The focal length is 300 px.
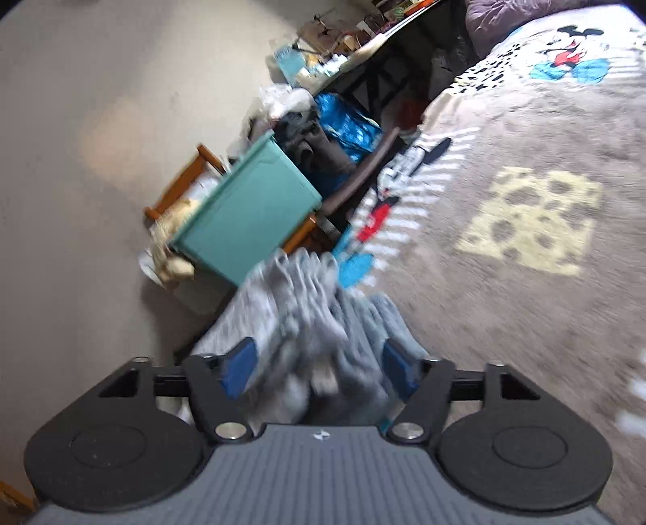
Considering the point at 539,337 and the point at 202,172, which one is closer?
the point at 539,337

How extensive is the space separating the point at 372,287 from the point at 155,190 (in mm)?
1158

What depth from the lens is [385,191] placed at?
1.675ft

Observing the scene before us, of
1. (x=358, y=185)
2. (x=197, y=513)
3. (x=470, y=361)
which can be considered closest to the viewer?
(x=197, y=513)

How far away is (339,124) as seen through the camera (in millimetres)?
943

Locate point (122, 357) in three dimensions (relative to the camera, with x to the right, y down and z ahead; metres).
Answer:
(-0.953, 0.409, 1.183)

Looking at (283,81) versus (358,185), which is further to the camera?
(283,81)

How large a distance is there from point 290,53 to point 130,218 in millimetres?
1057

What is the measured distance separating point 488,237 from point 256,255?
2.514 ft

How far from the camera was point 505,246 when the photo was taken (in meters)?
0.256

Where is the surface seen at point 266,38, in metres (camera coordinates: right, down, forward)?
(-0.272, -1.194, 1.180)

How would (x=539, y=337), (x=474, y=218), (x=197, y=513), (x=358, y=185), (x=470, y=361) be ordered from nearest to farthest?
(x=197, y=513), (x=539, y=337), (x=470, y=361), (x=474, y=218), (x=358, y=185)

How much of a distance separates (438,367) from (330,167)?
0.943 m

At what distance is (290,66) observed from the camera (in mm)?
1167

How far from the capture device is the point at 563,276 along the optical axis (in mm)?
190

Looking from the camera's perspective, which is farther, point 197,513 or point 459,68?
point 459,68

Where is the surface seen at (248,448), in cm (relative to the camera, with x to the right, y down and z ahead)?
(-1.4, 3.5, 5.2)

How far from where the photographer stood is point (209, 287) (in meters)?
1.150

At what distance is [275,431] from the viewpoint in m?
0.058

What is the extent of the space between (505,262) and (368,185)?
770 millimetres

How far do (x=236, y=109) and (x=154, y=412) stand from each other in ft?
4.714

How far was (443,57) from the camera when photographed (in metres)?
1.094

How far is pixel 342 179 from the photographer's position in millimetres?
981
